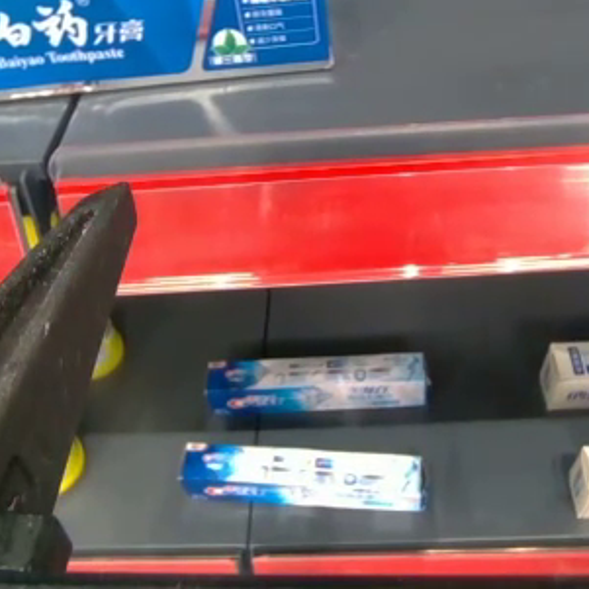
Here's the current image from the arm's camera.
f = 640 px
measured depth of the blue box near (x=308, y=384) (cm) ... 60
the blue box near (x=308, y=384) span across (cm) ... 5
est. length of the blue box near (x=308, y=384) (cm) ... 21
